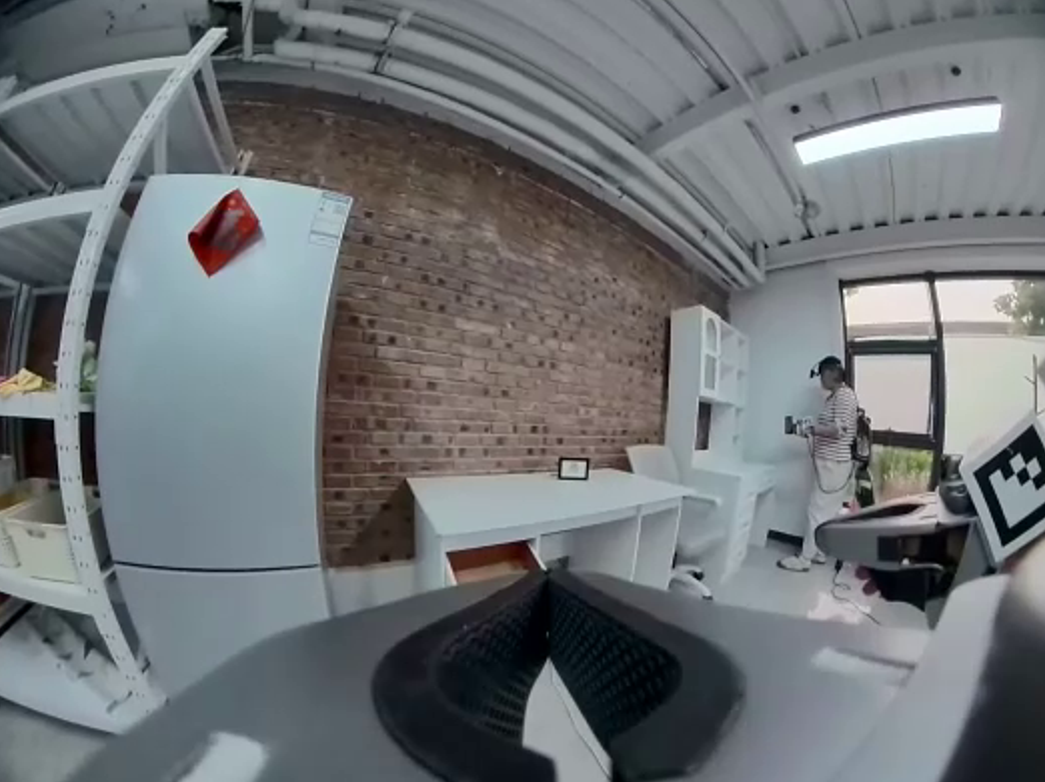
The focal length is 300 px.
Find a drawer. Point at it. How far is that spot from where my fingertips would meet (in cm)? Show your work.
Where the fingertips would meet: pixel (571, 566), depth ~ 11.0 cm
Drawer: pixel (503, 559), depth ~ 98.9 cm
Ahead = object depth - fingertip depth = 98.9 - 11.0 = 87.9 cm
Right of the fingertips ~ -16.9 cm
Down from the fingertips ~ 40.1 cm
Distance = sqrt(ahead**2 + right**2 + down**2) = sqrt(87.9**2 + (-16.9)**2 + 40.1**2) = 98.1 cm
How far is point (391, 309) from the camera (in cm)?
112.9
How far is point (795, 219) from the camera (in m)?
2.006
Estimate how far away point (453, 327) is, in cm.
129.5
